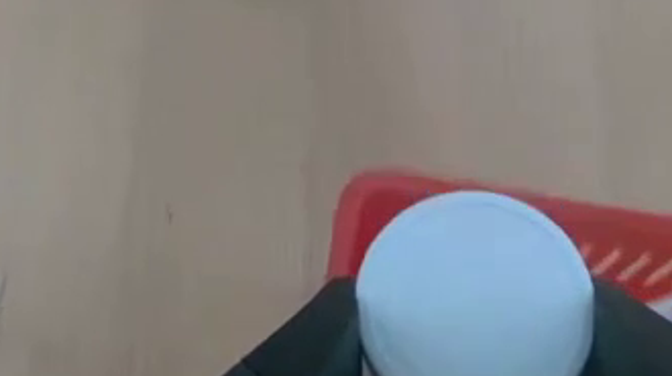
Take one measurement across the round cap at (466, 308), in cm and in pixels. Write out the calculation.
Physical size ≈ 3.3 cm
Edges: (359, 308), (591, 308)
Apparent size = 591 - 359 = 232 px
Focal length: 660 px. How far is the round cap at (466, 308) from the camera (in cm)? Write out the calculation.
Distance = focal length * physical size / apparent size = 660 * 3.3 / 232 = 9.4 cm
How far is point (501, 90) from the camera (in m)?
0.203
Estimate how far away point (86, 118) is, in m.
0.176
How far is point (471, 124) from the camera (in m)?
0.197
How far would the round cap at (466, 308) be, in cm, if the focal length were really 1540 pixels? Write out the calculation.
Distance = focal length * physical size / apparent size = 1540 * 3.3 / 232 = 21.9 cm
